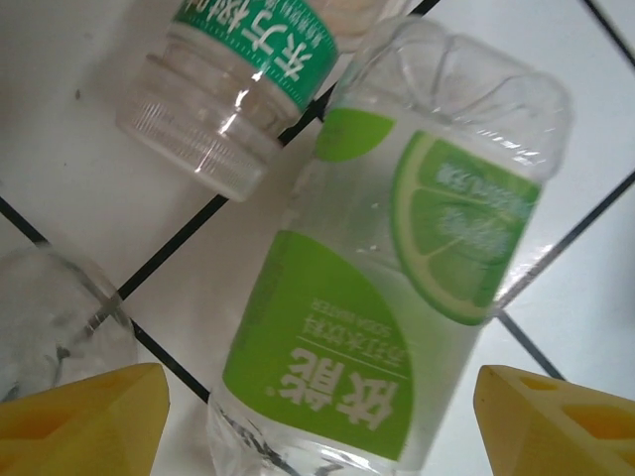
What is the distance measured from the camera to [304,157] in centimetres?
13.8

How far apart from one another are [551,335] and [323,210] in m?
0.118

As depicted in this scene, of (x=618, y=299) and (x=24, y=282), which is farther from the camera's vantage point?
(x=618, y=299)

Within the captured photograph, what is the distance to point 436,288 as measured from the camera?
0.285 feet

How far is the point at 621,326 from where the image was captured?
154 millimetres

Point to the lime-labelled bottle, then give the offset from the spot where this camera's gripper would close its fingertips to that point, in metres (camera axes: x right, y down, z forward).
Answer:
[397, 297], offset (0.017, -0.021, -0.006)

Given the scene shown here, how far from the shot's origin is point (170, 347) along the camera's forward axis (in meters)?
0.139

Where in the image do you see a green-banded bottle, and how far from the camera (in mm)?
(238, 79), 89 mm

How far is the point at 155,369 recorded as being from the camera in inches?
3.47

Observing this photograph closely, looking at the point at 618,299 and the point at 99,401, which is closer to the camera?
the point at 99,401

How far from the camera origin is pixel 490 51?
139 mm

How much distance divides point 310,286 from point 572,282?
4.67 inches

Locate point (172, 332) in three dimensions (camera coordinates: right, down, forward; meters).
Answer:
(-0.051, 0.033, 0.139)

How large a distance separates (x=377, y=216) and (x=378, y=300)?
1.9 cm

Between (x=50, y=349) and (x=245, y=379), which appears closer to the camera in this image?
(x=245, y=379)

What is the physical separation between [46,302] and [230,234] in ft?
0.220

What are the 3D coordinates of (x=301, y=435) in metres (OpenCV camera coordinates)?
(-0.003, 0.044, 0.089)

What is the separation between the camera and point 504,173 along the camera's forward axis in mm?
88

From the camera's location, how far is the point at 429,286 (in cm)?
8.7
